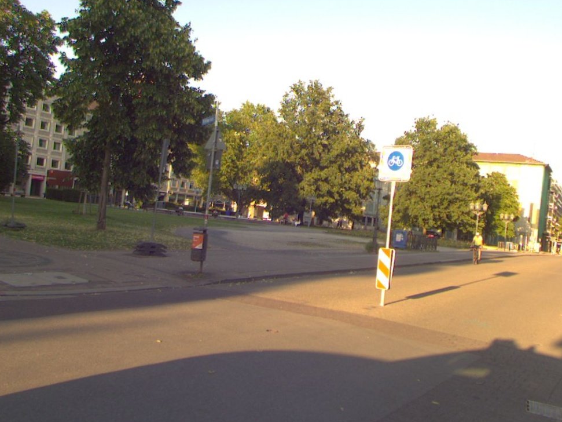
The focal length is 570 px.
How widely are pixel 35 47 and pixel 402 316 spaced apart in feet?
157

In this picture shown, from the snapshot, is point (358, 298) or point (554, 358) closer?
point (554, 358)

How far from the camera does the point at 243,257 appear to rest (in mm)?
19217

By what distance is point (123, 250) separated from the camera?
15951 mm

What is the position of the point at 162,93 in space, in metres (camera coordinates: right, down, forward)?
(-3.72, -3.55, 17.85)

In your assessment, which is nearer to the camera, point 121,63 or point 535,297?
point 535,297

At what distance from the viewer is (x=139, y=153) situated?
17809 millimetres

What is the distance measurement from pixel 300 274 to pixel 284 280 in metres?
1.20

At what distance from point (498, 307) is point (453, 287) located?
3.47 meters

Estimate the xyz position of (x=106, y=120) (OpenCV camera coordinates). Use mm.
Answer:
(-5417, -2706, 17616)

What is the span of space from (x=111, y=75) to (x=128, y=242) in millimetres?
5056

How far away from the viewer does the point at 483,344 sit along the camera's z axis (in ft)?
28.5

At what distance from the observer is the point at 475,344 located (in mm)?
8617

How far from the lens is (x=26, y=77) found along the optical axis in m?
47.7

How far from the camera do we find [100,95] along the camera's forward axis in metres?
16.9

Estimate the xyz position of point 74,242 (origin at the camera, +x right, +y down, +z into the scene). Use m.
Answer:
(-5.69, 0.82, 15.70)

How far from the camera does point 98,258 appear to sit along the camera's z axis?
13.7 meters

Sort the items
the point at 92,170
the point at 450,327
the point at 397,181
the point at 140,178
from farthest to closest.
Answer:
the point at 92,170
the point at 140,178
the point at 397,181
the point at 450,327

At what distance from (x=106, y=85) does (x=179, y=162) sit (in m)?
3.20

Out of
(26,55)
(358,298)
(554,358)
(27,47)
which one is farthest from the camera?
(27,47)

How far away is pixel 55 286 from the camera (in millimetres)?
9532

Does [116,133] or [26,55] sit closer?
[116,133]

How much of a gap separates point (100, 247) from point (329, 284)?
20.6 feet
